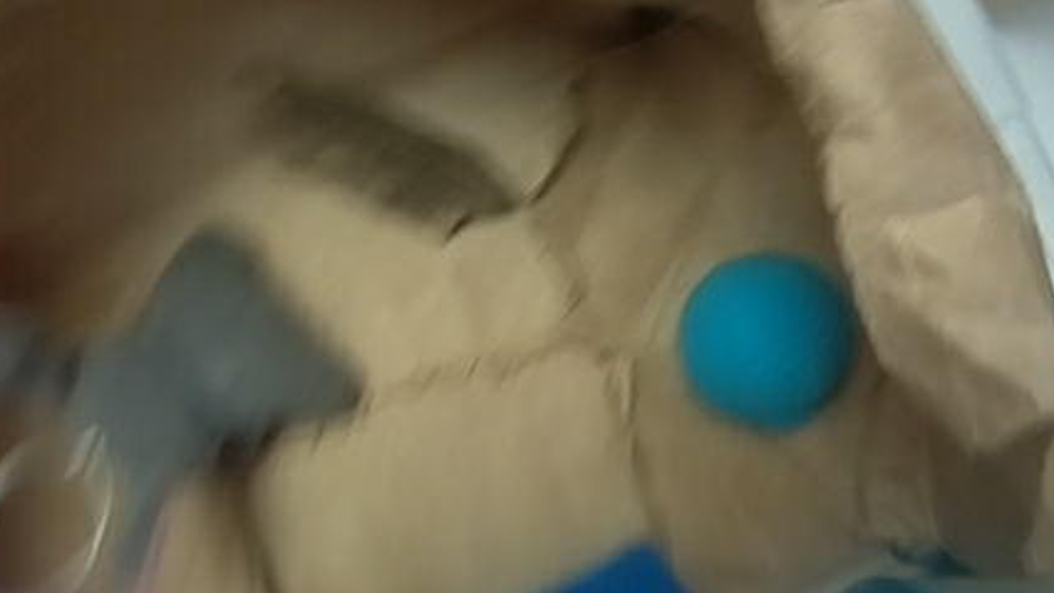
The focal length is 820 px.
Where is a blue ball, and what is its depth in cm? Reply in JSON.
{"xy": [767, 341], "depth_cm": 19.4}
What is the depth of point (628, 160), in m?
0.220
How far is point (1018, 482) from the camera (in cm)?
12.2
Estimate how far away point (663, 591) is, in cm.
20.7
